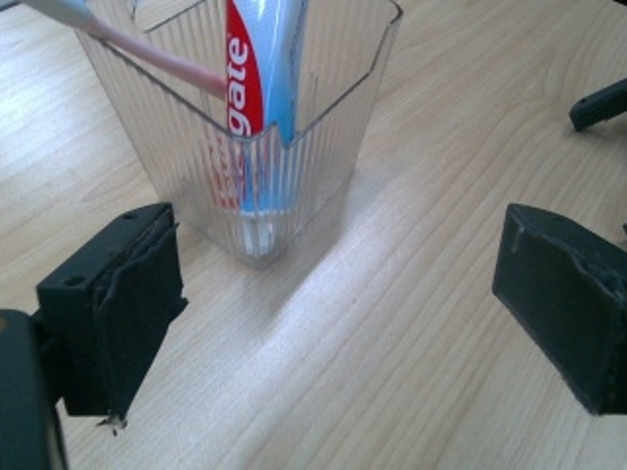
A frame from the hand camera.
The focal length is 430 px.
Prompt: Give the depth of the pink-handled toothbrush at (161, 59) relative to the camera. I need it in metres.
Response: Approx. 0.185 metres

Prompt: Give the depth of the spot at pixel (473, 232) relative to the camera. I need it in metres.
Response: Approx. 0.257 metres

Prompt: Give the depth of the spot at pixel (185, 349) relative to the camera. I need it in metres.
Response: Approx. 0.208 metres

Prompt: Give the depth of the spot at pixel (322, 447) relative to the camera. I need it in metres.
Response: Approx. 0.190 metres

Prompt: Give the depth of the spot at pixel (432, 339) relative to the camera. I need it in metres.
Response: Approx. 0.219 metres

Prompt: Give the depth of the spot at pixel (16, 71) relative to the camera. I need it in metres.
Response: Approx. 0.305 metres

